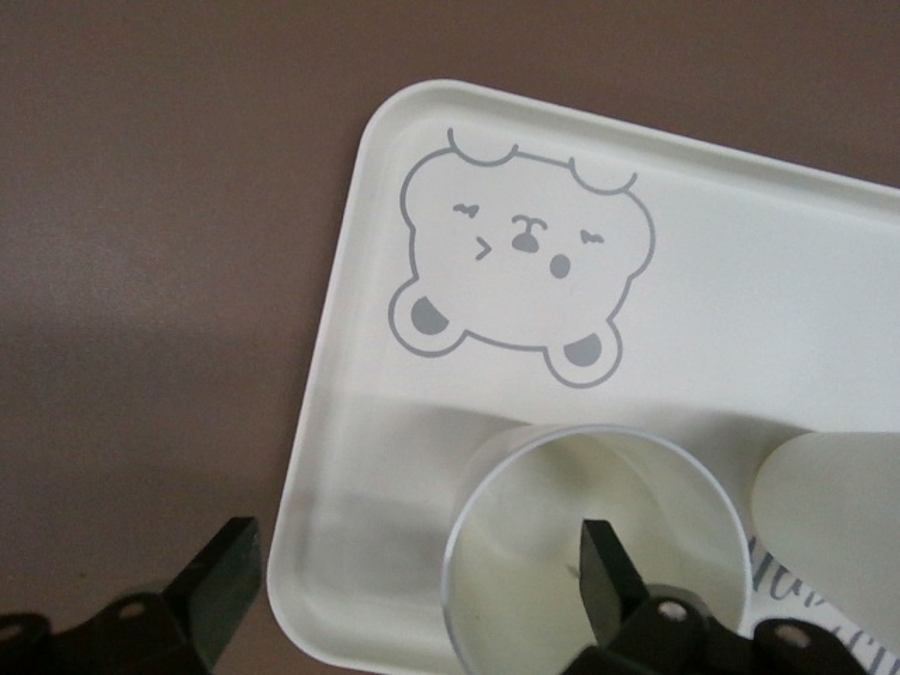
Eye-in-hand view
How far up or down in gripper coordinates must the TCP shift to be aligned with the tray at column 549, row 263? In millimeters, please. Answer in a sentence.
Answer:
The TCP, moving up or down in the gripper's own frame to center on the tray at column 549, row 263, needs to go 89 millimeters up.
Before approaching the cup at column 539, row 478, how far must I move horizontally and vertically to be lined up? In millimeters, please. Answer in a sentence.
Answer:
Correction is 43 millimeters to the right and 5 millimeters up.
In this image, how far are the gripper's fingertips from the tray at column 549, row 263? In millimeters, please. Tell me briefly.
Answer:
118 millimeters from the fingertips.
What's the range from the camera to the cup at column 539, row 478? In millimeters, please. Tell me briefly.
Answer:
Roughly 212 millimeters.
